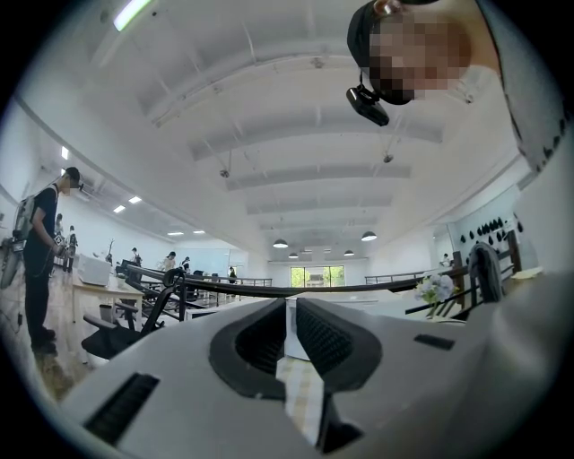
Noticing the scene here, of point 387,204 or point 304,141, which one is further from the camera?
point 387,204

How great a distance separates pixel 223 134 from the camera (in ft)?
7.425

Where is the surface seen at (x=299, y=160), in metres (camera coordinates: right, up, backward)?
(0.255, 1.671, -3.053)

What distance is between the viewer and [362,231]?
629.9 centimetres

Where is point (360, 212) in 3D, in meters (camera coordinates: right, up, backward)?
(2.870, 0.680, -5.033)

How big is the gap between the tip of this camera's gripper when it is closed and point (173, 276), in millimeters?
1168

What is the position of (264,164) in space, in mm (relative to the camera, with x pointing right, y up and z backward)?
(-614, 1626, -3182)

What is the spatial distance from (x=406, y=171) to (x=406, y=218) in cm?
161.0

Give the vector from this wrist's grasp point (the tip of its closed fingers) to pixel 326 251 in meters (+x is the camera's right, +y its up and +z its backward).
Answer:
(2.017, -1.169, -6.988)

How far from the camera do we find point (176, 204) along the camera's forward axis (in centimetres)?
261.4

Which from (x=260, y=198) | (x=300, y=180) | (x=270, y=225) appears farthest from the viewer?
(x=270, y=225)

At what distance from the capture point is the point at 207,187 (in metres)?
3.434

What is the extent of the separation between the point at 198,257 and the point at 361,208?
7.746 meters

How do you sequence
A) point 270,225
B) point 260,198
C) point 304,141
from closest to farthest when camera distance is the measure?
point 304,141, point 260,198, point 270,225

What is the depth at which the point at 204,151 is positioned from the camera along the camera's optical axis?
8.447 feet

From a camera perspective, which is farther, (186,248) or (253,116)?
(186,248)

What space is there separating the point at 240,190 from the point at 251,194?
0.408m

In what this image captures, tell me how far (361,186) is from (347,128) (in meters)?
2.226

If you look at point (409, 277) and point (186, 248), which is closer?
point (409, 277)

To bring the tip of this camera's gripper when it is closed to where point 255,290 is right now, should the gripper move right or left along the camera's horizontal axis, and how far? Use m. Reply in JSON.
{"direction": "left", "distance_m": 0.255}

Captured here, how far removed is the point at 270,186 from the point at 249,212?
174.3 centimetres

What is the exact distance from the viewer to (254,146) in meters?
2.511

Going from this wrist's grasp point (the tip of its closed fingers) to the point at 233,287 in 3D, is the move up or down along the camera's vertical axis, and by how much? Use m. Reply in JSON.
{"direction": "down", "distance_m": 0.415}

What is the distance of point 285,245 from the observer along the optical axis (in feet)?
14.745

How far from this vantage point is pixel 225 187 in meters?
3.938

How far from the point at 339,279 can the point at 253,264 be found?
14.637ft

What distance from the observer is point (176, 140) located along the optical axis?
212.7cm
